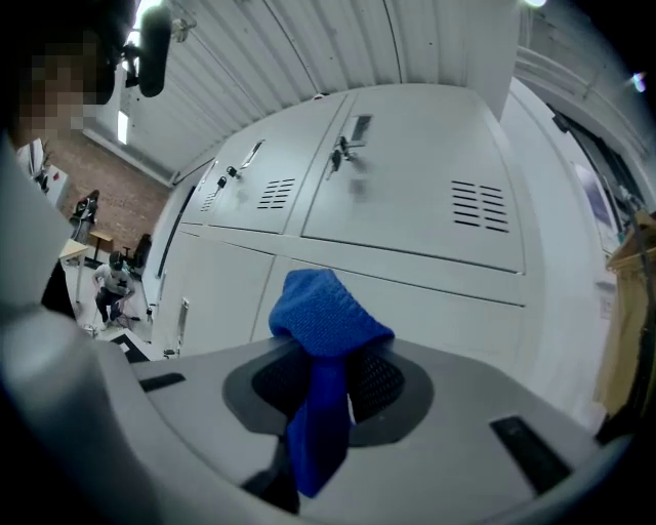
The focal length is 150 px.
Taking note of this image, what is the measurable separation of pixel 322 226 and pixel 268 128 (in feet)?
1.49

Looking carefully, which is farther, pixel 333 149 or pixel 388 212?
pixel 333 149

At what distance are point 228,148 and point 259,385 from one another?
0.78 m

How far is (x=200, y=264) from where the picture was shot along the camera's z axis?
290mm

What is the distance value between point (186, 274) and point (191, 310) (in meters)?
0.11

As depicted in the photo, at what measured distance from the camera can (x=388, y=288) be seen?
0.472ft

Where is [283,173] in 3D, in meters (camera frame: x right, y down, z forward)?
(-0.086, -0.159, 0.263)

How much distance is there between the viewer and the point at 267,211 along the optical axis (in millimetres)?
246

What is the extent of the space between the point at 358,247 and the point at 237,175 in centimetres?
37.4

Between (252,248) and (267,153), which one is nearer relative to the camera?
(252,248)

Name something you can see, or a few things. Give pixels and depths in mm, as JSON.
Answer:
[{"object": "cloth", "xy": [323, 333], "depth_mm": 78}]

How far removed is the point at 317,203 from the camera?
0.685 feet

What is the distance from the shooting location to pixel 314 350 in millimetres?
76

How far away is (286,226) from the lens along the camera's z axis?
0.22 meters

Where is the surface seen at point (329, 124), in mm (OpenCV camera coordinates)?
(1, -283, 267)

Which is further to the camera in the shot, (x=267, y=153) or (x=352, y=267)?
(x=267, y=153)

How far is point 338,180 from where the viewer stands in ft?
0.68

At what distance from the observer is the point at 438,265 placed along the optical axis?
13.2 centimetres
